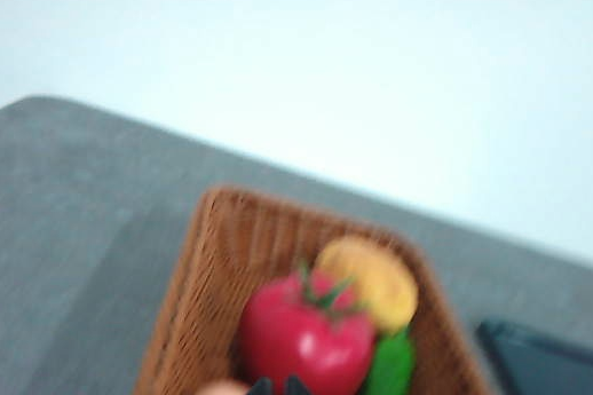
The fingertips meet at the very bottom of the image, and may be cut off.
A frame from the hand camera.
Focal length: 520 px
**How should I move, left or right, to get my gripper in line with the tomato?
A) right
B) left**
A

